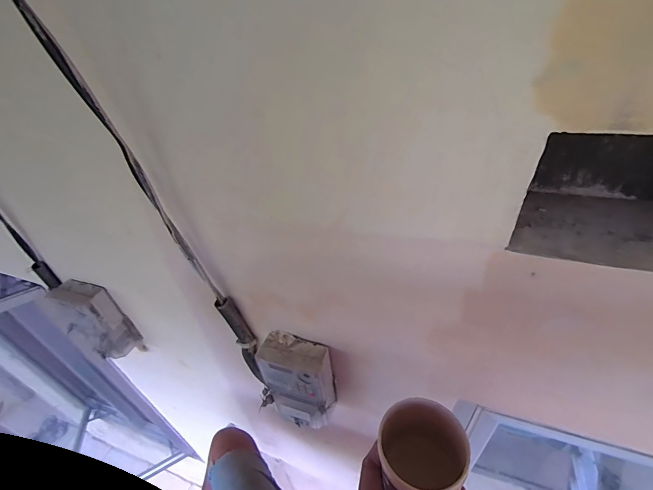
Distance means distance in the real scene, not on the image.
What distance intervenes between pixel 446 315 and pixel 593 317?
149 millimetres

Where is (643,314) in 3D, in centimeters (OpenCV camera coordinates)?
(31.9, 7.0, 32.6)

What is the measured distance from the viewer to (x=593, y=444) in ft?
1.672

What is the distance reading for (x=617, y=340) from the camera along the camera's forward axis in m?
0.362

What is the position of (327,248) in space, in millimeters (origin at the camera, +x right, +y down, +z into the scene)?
(2, 5, 418)

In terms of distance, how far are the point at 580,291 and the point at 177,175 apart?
0.485m

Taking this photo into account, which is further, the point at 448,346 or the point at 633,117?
the point at 448,346

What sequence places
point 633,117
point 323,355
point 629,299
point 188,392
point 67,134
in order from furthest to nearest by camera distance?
point 188,392
point 67,134
point 323,355
point 629,299
point 633,117

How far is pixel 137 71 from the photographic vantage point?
12.95 inches

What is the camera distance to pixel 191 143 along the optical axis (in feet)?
1.339

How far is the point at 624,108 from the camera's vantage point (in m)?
0.226

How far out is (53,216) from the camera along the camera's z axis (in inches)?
31.20

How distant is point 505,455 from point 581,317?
227.5cm

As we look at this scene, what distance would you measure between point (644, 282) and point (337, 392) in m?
0.503

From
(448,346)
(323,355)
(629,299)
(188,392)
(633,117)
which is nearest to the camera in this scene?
(633,117)

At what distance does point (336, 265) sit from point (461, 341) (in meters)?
0.196

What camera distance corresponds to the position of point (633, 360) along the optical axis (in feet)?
1.213

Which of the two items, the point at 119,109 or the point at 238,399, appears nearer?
the point at 119,109

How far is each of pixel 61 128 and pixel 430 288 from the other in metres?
0.713

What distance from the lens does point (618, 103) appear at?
0.736 ft

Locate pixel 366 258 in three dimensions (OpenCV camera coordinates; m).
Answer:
(0.050, 0.017, 0.402)

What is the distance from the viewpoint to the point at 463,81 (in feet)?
0.848

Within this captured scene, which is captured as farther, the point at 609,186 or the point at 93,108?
the point at 609,186
